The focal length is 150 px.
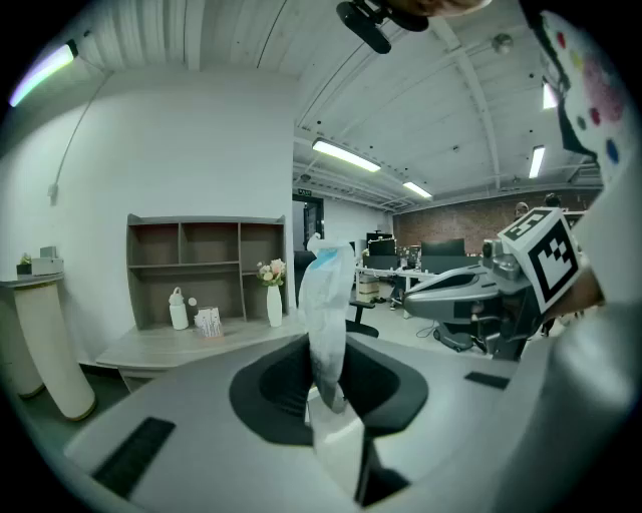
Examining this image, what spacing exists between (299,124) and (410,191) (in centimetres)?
363.2

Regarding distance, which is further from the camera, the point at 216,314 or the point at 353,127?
the point at 353,127

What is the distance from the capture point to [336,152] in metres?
1.792

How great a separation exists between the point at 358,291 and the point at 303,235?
2220 millimetres

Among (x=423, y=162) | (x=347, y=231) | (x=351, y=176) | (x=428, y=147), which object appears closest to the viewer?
(x=428, y=147)

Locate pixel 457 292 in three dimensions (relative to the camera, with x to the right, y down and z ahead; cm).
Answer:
(13.9, 3.6, 12.1)

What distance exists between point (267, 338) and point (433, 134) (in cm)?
317.4

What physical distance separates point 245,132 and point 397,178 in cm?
324.4

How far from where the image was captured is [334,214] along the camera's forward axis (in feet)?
13.934

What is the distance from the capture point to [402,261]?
2.320 meters

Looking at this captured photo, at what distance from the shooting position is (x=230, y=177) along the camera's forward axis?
0.795m

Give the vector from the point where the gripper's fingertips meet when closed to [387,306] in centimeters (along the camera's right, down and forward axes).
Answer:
(133.8, 94.9, 273.4)

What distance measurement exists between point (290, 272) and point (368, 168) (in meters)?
2.175

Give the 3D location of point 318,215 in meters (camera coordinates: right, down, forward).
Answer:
(-0.082, -1.141, 4.086)

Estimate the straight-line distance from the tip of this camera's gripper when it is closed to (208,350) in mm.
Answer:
661

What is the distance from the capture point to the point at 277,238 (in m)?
0.959

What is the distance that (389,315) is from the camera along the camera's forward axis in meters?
2.402

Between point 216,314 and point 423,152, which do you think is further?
point 423,152

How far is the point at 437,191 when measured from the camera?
145.97 inches

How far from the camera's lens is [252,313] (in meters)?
0.877

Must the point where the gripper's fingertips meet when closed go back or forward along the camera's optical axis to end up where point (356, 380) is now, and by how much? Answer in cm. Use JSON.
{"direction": "back", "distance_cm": 3.5}

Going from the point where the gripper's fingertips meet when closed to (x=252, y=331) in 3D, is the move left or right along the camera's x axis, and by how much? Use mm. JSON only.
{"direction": "left", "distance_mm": 346}

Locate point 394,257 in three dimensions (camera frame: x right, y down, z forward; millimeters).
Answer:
(1228, 1, 2383)

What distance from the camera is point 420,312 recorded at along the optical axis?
143mm

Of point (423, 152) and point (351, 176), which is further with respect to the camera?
point (351, 176)

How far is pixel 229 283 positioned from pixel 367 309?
2570 mm

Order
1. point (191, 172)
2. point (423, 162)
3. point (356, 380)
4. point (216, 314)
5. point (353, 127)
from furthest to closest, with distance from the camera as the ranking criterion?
point (423, 162)
point (353, 127)
point (191, 172)
point (216, 314)
point (356, 380)
